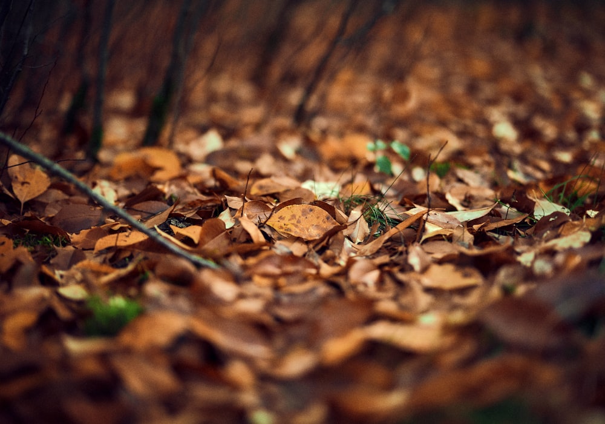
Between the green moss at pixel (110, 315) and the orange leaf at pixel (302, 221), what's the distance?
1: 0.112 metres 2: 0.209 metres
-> 2: 0.209 metres
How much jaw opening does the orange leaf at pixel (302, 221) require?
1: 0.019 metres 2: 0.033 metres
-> 2: 0.033 metres
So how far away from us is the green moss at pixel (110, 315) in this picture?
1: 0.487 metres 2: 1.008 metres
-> 1: 0.487 metres
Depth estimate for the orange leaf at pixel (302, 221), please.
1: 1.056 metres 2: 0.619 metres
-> 2: 0.619 metres
